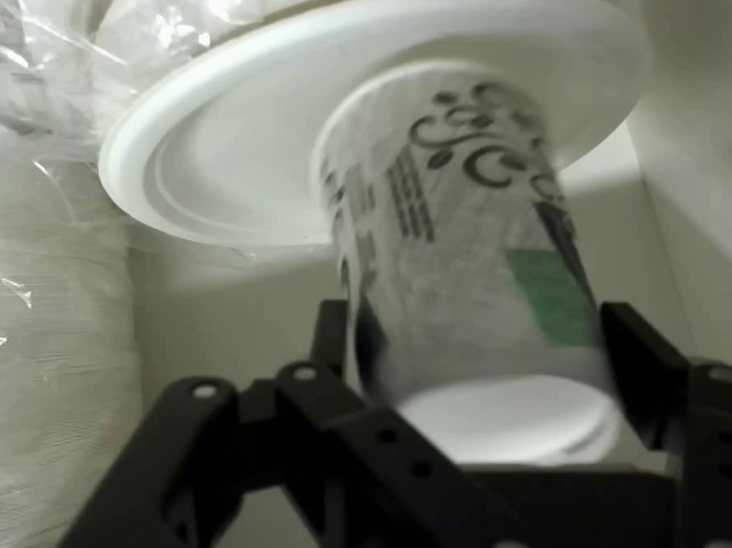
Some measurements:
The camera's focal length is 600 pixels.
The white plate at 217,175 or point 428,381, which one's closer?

point 428,381

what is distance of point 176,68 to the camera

about 180 mm

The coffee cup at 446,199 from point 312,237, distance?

about 212 mm

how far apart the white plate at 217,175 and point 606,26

about 170 mm

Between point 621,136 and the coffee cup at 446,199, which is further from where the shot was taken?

point 621,136

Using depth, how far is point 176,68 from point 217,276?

about 267 mm

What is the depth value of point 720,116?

about 288 mm

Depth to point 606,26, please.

about 195 mm

